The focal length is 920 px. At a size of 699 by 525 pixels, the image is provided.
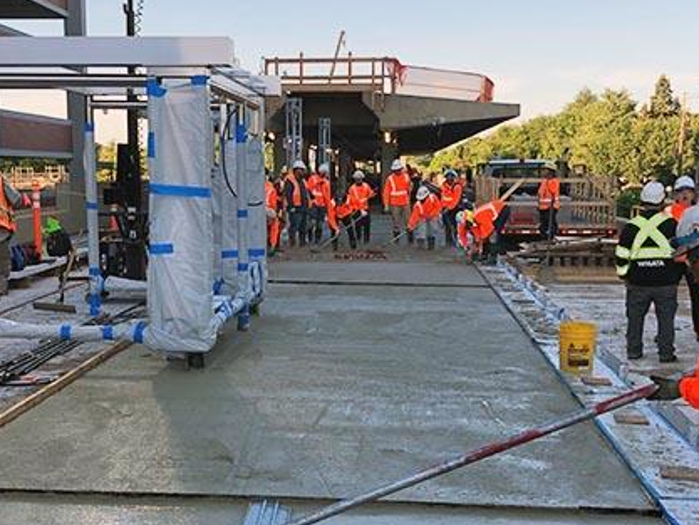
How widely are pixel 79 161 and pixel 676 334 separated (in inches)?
951

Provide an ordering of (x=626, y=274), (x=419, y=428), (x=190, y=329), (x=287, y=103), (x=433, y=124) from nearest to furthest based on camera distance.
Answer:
(x=419, y=428) < (x=190, y=329) < (x=626, y=274) < (x=287, y=103) < (x=433, y=124)

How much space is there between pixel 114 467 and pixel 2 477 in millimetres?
595

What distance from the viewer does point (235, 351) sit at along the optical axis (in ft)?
27.7

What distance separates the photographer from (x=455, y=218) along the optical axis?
20.1m

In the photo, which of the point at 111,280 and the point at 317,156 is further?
the point at 317,156

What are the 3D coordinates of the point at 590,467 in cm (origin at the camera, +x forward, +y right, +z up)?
(520, 137, -116)

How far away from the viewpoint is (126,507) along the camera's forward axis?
460cm

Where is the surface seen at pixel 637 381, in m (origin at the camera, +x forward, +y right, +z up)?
(7.70, 2.42, -1.00)

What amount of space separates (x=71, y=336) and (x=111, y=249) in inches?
162

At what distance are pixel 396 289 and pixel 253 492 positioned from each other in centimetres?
839

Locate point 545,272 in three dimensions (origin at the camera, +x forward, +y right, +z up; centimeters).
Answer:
(1652, 353, -18)

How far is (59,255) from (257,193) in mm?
6123

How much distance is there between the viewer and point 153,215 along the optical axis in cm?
712

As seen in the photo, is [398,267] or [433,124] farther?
[433,124]

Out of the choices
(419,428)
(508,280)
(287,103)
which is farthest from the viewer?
(287,103)

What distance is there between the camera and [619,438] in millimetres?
5655

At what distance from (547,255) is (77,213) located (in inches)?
579

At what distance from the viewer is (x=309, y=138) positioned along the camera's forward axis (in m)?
32.9

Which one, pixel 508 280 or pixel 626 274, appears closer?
pixel 626 274

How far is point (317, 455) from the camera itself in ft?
17.7

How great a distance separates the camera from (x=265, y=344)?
8771mm

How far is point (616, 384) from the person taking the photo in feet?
23.3
